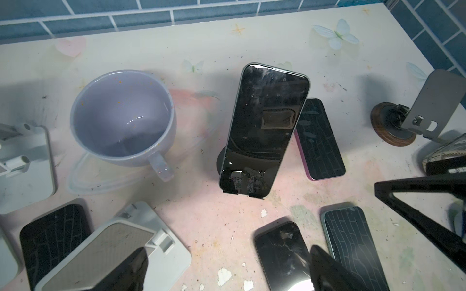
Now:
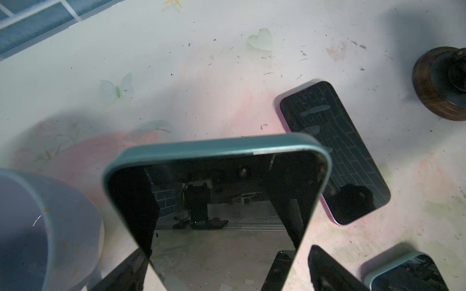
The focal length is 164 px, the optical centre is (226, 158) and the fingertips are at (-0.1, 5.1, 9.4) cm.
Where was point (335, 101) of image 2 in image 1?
[322, 112]
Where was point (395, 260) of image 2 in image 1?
[342, 208]
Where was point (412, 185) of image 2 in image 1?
[360, 172]
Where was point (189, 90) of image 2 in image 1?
[236, 81]
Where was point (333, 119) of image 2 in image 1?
[320, 120]
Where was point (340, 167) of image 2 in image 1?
[319, 148]
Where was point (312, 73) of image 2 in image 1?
[312, 94]
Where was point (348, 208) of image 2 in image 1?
[320, 171]
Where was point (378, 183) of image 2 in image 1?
[340, 164]
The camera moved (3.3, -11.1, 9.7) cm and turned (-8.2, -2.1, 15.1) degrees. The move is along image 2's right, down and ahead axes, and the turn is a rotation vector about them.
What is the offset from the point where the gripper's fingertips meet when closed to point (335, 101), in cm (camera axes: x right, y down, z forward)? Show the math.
Same point in image 1: (322, 112)
Lens distortion: small
Corrected for the turn = (322, 112) rotated by (8.2, 2.1, -15.1) degrees = (317, 57)
Parallax in y = 57 - 101 = -44 px
Pixels from centre = 57 - 158 = -101 px
Depth = (focal length × move down - pixels from centre × move ahead) / parallax = (164 × (-11.1) - (-101) × 9.7) / (-44) = (-1820.4 - (-979.7)) / (-44) = -840.7 / (-44) = 19.1 cm
Right of the camera ≈ 12.7 cm
Down from the camera ≈ -6.3 cm
From the fingertips = (right, down, depth) - fingertips = (12.7, -6.3, 19.1) - (-0.1, 5.1, 9.4) = (12.8, -11.4, 9.7) cm
Between the fingers? no
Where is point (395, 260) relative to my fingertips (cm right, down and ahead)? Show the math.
Same point in image 1: (342, 208)
Lens distortion: small
Corrected for the turn = (342, 208) rotated by (8.2, 2.1, -15.1) degrees = (355, 152)
Parallax in y = 152 - 260 = -108 px
Pixels from centre = 152 - 158 = -6 px
Depth = (focal length × move down - pixels from centre × move ahead) / parallax = (164 × (-11.1) - (-6) × 9.7) / (-108) = (-1820.4 - (-58.2)) / (-108) = -1762.2 / (-108) = 16.3 cm
Right of the camera ≈ 17.0 cm
Down from the camera ≈ 9.4 cm
From the fingertips = (right, down, depth) - fingertips = (17.0, 9.4, 16.3) - (-0.1, 5.1, 9.4) = (17.1, 4.3, 6.9) cm
Between the fingers? no
